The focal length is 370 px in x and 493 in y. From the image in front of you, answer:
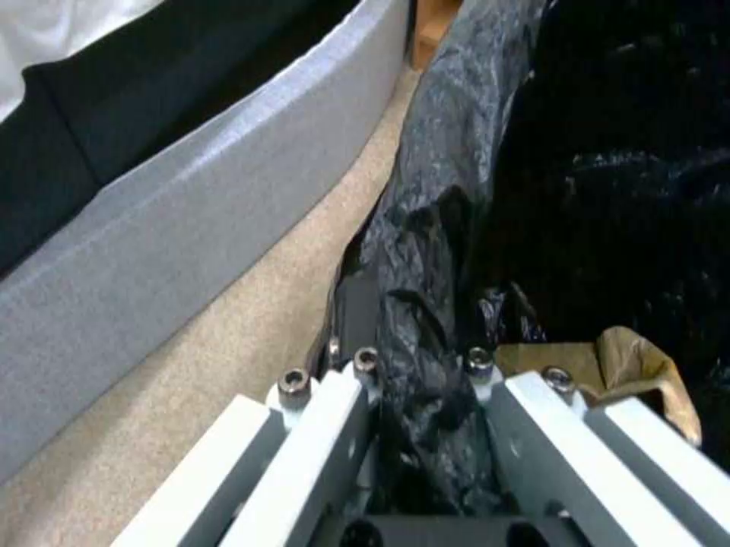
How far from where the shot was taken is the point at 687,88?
168mm

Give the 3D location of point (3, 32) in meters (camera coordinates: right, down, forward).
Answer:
(-0.262, -0.129, 0.266)

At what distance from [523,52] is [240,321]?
493mm

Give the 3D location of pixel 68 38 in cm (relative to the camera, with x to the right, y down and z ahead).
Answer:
(-24.8, -14.5, 30.6)

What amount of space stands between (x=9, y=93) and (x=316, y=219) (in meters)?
0.411

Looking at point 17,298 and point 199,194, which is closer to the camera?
point 17,298

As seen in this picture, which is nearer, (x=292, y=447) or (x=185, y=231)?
(x=292, y=447)

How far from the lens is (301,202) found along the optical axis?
62.0 centimetres

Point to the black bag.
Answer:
(434, 250)

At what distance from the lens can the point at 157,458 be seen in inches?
17.55

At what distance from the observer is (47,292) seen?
0.374 meters

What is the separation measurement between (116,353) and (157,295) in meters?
0.074

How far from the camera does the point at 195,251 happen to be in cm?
49.2

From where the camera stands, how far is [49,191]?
35.5 cm

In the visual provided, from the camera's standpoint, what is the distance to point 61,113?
341mm

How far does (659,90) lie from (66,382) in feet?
1.894

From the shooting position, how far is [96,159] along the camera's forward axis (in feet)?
1.254

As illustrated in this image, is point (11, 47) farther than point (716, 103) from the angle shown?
Yes
